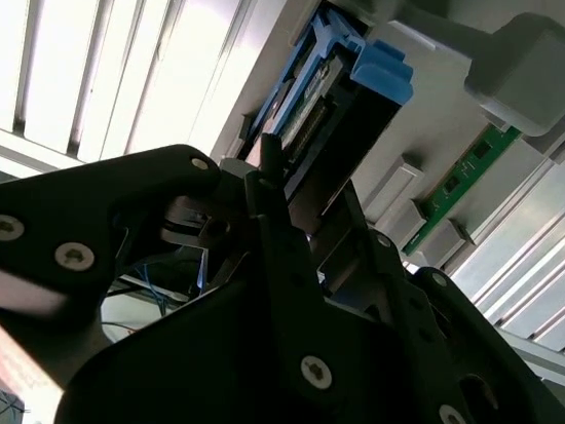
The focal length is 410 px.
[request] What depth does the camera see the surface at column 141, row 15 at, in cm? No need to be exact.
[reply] ~25 cm
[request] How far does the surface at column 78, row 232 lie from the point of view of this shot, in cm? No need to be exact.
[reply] ~7 cm
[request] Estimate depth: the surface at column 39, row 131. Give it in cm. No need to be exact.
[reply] ~29 cm
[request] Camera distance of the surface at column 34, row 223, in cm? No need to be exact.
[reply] ~7 cm
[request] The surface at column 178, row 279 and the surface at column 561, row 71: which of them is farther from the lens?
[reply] The surface at column 178, row 279
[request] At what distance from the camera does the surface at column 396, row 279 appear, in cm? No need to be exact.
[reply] ~10 cm
